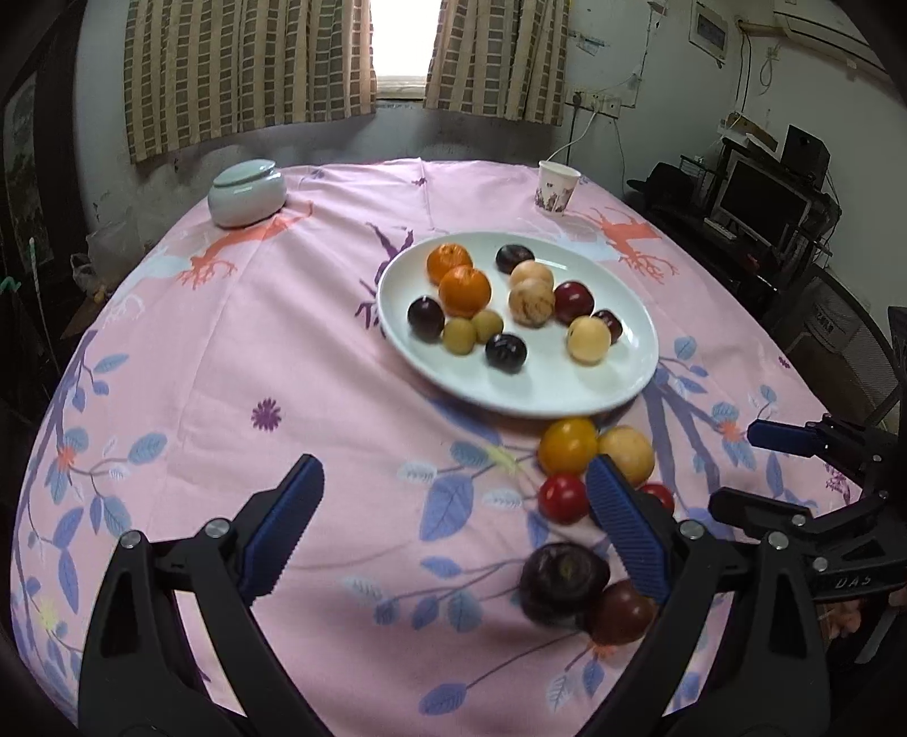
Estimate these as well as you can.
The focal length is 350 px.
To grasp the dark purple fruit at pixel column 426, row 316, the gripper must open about three centimetres.
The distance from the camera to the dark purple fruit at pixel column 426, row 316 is twenty-seven centimetres.
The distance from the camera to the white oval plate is twenty-six centimetres.
